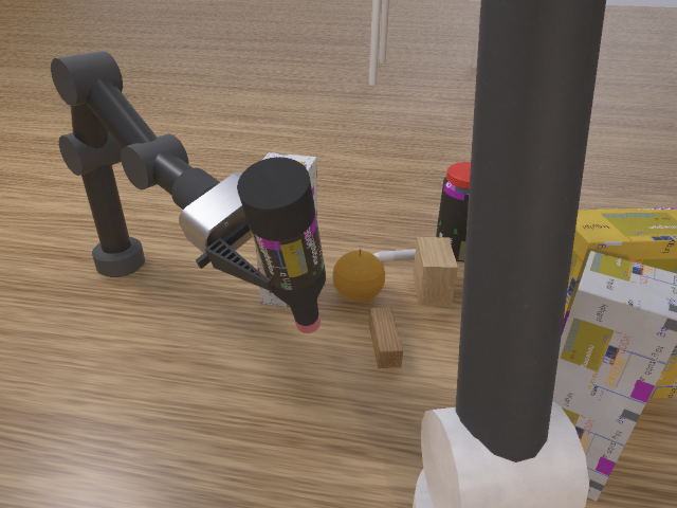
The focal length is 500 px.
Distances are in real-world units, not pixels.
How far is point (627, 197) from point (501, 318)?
0.86 m

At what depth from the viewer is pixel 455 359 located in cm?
61.1

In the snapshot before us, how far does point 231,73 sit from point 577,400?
5.783ft

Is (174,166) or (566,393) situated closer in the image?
(566,393)

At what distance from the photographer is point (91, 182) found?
674mm

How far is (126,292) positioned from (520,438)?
1.877 feet

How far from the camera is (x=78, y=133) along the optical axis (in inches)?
24.85

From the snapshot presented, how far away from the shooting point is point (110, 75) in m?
0.59

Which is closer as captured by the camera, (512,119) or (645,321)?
(512,119)

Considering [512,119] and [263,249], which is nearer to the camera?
[512,119]

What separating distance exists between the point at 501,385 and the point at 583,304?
0.10m

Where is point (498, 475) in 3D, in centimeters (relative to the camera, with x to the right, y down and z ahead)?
(11.1, 15.3, 34.3)

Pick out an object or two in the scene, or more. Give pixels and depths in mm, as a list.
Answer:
- box [614, 355]: 383 mm
- marker [396, 255]: 787 mm
- bottle [286, 234]: 415 mm
- block [385, 338]: 599 mm

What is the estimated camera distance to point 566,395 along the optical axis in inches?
16.60

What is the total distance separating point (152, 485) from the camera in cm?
46.4

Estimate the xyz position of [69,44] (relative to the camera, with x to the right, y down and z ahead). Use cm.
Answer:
(-124.0, -96.3, 229.3)

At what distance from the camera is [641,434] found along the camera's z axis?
1.711 feet

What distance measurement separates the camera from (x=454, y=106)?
1.55m
